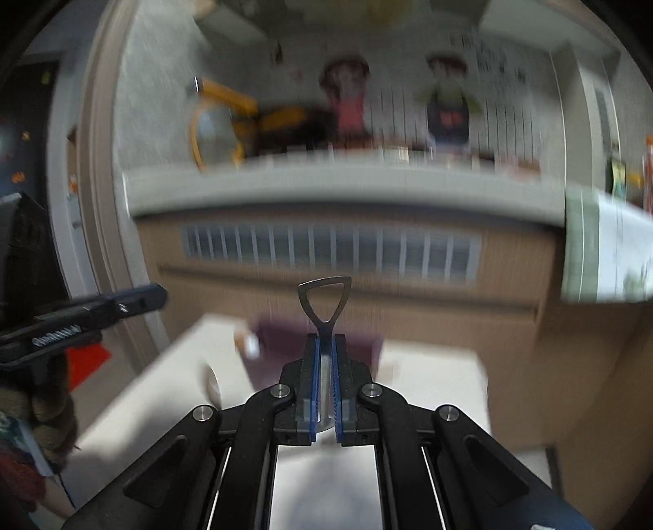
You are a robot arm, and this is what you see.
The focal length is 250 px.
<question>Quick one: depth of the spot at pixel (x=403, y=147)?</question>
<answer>79.2 cm.</answer>
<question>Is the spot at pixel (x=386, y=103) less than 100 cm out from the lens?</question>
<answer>Yes.</answer>
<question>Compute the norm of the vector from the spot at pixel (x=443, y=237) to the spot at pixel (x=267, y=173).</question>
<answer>28.9 cm.</answer>
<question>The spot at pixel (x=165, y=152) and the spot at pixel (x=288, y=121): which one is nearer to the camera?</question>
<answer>The spot at pixel (x=288, y=121).</answer>
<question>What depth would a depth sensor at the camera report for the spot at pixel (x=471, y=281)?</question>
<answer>35.9 cm.</answer>
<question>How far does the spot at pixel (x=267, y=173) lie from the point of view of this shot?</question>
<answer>36.5 cm.</answer>
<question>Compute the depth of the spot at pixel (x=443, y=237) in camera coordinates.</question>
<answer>35.0 cm.</answer>
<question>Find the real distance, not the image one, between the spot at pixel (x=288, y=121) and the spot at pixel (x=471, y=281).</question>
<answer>51.6 cm.</answer>
